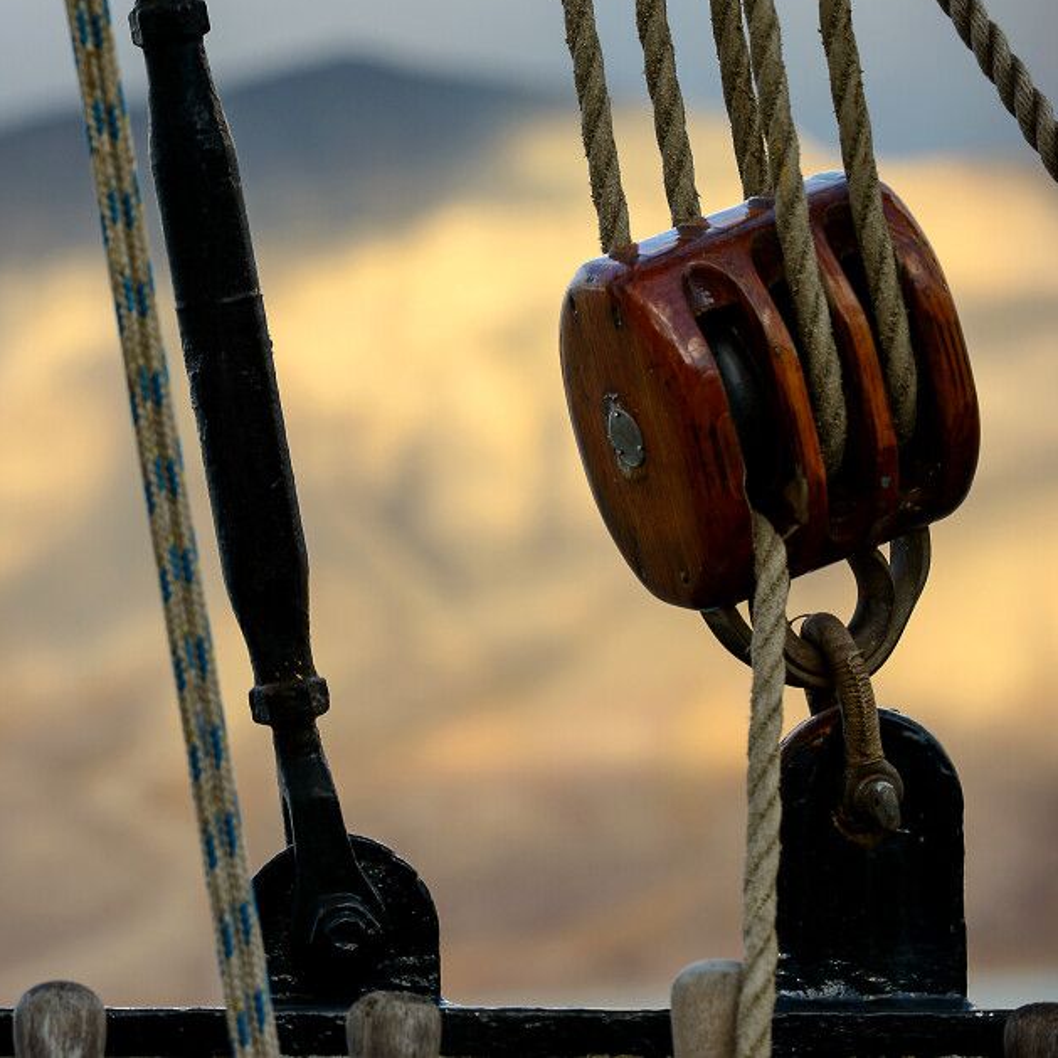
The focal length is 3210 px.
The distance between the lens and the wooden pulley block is 1.5 m.
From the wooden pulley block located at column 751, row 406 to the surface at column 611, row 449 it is 0.1 m.
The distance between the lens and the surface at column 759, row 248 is 1.5 m.
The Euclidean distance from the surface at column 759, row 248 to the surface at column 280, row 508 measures 0.3 m.
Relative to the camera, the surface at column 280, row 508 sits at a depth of 1.7 m.
